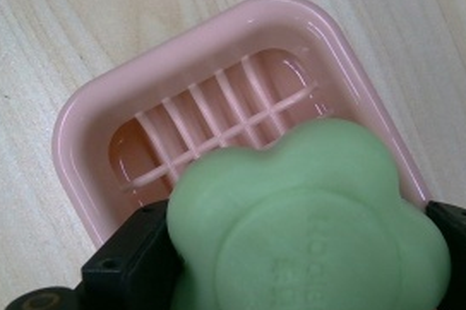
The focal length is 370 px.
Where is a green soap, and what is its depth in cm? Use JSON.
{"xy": [317, 257], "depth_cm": 6.6}
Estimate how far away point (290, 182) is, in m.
0.068
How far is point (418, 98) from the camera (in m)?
0.133
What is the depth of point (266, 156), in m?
0.072
